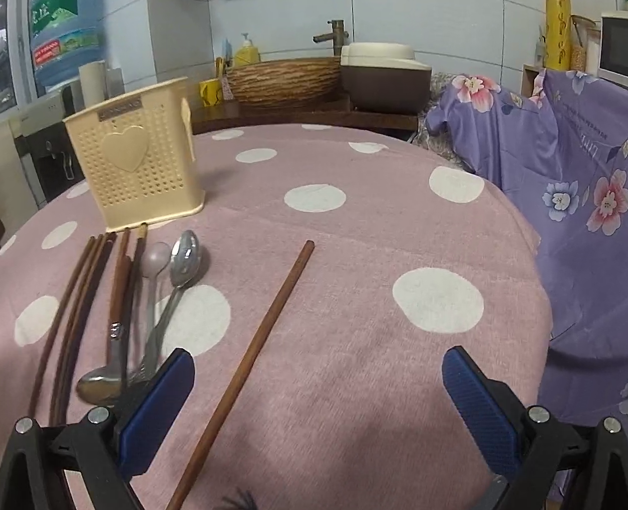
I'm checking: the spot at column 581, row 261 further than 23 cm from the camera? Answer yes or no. Yes
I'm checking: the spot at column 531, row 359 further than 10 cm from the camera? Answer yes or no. Yes
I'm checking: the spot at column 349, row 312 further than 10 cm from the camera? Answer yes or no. Yes
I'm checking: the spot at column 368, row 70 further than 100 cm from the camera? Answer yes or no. No
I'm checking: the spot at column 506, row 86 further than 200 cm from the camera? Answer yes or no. No
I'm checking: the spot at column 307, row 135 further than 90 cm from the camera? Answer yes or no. No
